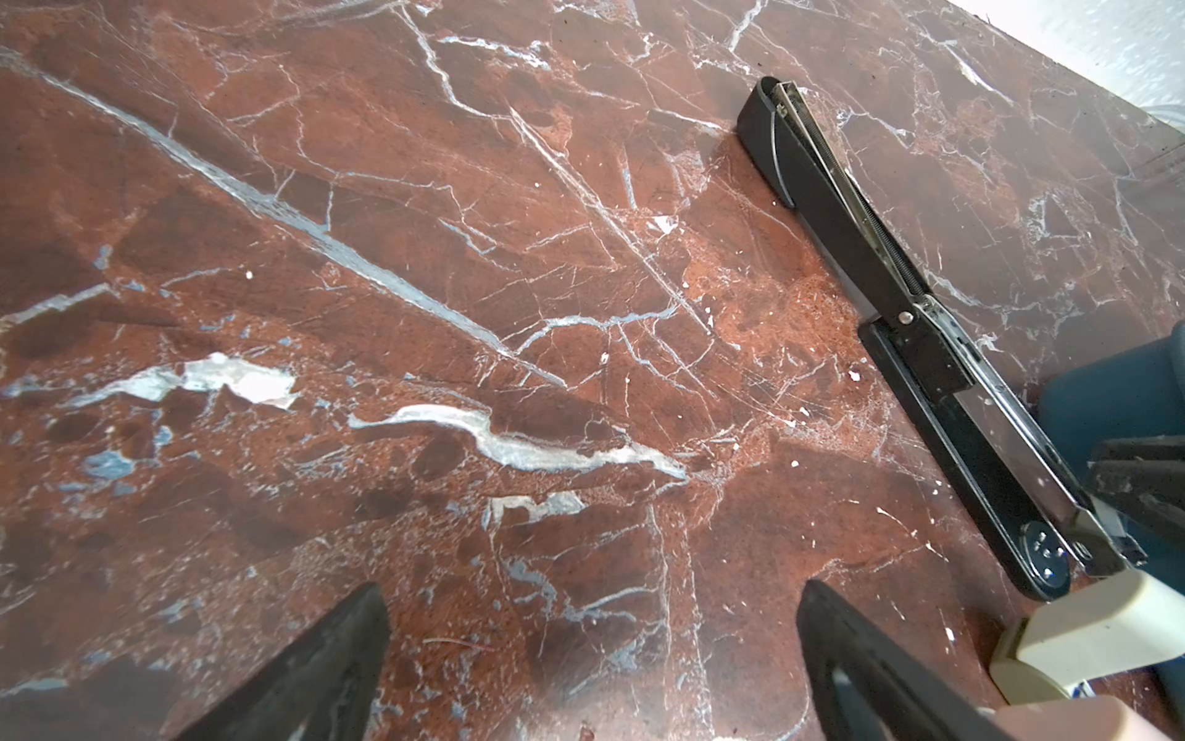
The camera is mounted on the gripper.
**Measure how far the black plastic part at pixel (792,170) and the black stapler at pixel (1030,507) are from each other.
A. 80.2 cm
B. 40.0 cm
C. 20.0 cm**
C

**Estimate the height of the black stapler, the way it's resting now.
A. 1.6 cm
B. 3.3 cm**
B

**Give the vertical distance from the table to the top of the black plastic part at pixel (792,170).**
2.4 cm.

